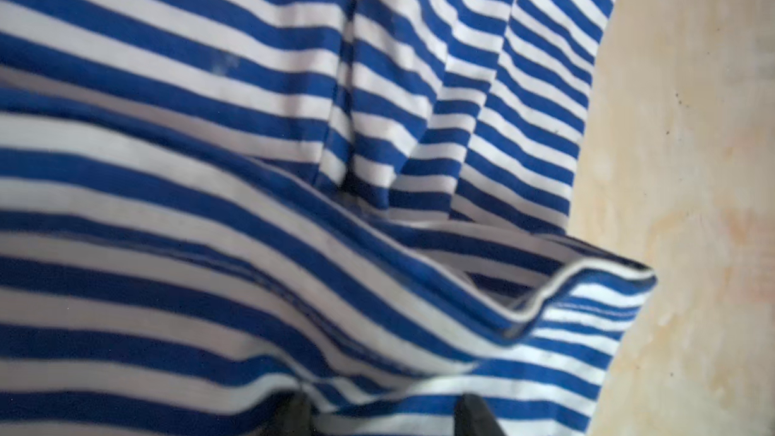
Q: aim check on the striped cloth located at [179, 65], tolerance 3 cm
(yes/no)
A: no
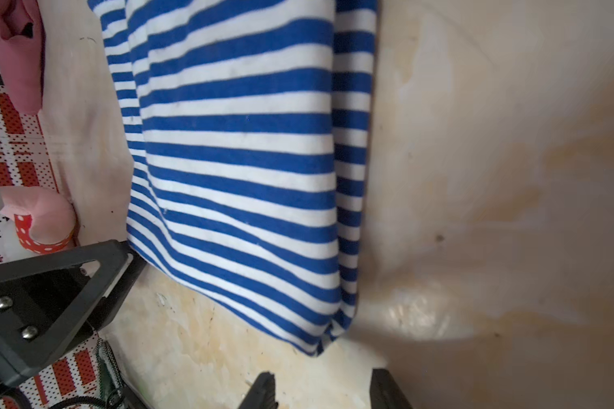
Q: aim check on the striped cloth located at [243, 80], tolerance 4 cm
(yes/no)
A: no
